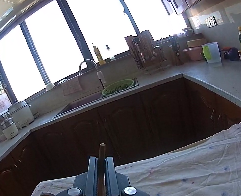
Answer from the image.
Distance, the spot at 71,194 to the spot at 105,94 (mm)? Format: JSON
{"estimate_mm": 1295}
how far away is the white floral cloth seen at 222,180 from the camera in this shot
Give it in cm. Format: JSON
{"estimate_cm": 24.9}
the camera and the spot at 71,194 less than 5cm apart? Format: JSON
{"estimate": false}
